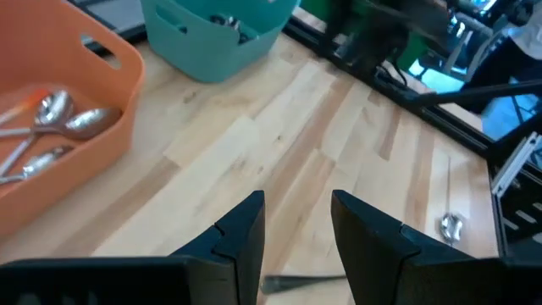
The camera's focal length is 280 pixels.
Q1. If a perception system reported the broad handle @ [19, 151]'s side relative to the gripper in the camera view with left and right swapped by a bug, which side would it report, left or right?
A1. Right.

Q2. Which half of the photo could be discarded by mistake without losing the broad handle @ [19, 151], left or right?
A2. Right.

